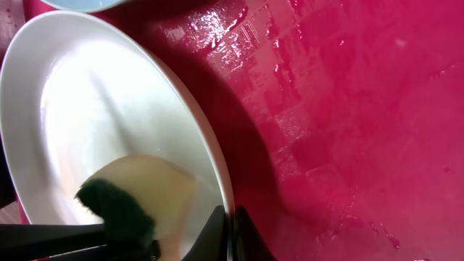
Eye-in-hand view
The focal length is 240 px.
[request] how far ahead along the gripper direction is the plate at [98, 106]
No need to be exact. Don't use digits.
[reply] Forty-nine millimetres.
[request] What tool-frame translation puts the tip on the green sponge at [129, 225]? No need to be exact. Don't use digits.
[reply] Left forty-one millimetres / down four millimetres / back one millimetre.
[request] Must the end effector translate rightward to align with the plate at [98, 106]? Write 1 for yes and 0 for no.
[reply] 0
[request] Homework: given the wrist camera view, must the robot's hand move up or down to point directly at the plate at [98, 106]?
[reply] Up.
